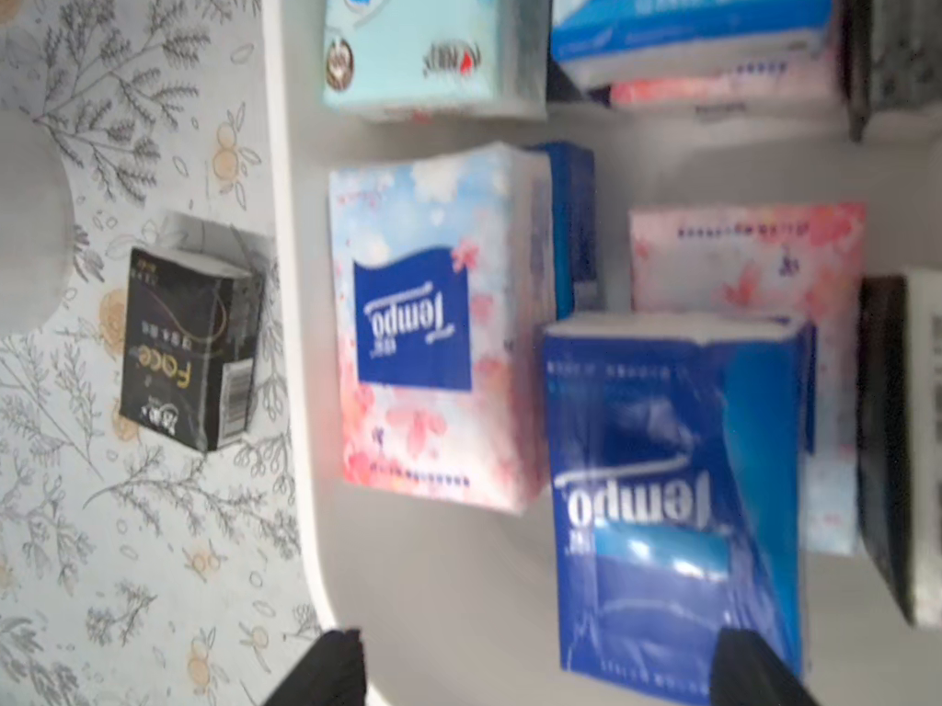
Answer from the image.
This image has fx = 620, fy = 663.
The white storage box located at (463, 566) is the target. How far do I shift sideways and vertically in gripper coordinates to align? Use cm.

2 centimetres to the left, then 6 centimetres down

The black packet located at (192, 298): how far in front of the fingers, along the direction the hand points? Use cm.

Approximately 13 centimetres

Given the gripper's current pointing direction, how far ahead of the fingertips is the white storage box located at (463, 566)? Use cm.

Approximately 7 centimetres

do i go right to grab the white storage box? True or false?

False

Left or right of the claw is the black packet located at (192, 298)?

Left

